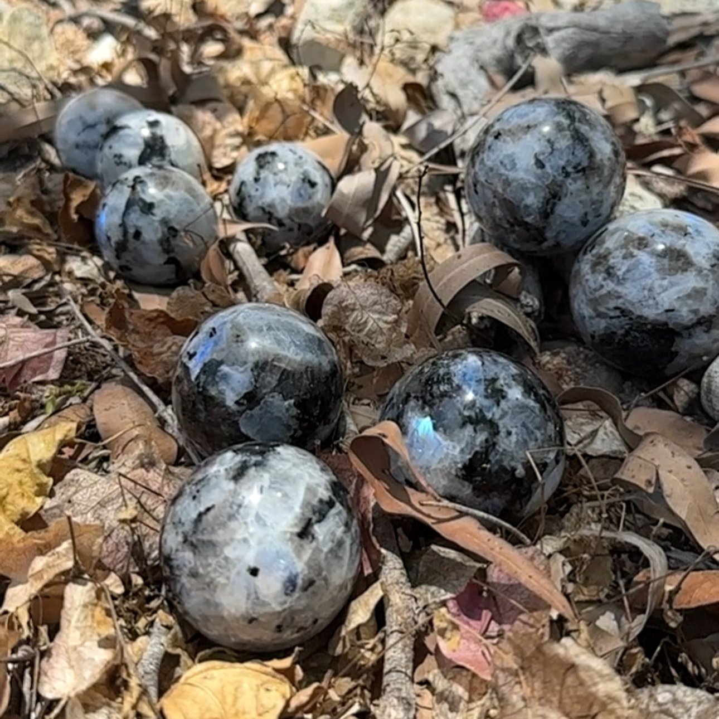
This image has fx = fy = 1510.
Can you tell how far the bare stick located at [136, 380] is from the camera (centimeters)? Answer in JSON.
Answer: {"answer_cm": 51.3}
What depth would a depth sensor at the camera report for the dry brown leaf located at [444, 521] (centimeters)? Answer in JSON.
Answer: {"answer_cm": 44.3}
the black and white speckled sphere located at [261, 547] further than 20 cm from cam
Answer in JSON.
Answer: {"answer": true}
